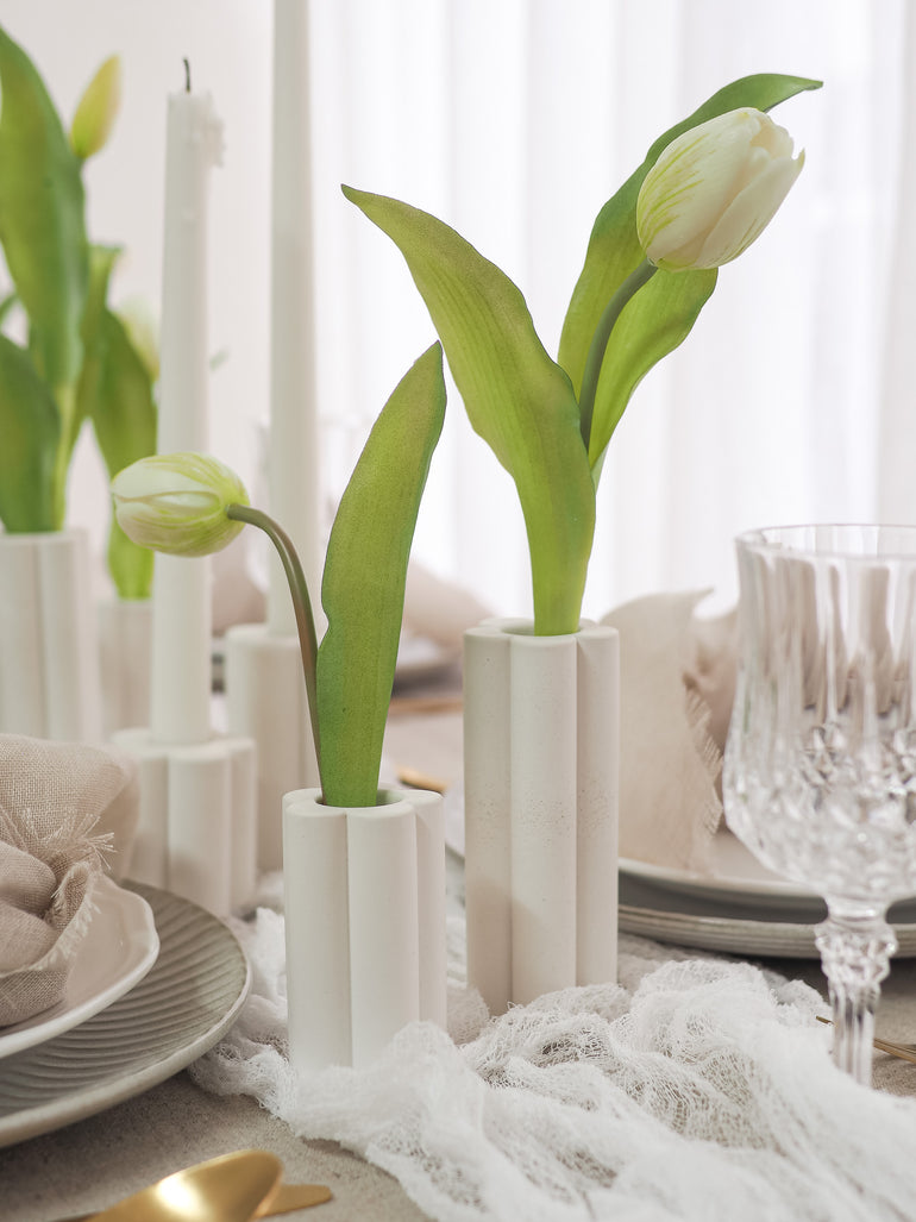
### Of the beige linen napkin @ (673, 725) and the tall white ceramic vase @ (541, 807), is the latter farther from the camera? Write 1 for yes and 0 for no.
0

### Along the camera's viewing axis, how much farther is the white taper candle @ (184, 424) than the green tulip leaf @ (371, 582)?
The depth of the white taper candle @ (184, 424) minus the depth of the green tulip leaf @ (371, 582) comes out to 5 in.

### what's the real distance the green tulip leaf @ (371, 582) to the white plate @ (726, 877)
The Euclidean distance from the green tulip leaf @ (371, 582) to the white plate @ (726, 877) measures 8 in.

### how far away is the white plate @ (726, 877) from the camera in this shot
The white plate @ (726, 877) appears at a camera distance of 28 in.

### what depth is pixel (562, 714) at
In this image, the depth of pixel (562, 714) is roughly 24 in.

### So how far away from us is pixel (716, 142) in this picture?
The z-distance from the camera to pixel (716, 142) is 22 in.

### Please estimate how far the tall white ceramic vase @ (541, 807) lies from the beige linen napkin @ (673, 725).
The vector from the tall white ceramic vase @ (541, 807) to the beige linen napkin @ (673, 725) has a length of 5 in.

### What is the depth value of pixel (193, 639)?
In camera coordinates, pixel (193, 639) has a depth of 28 in.

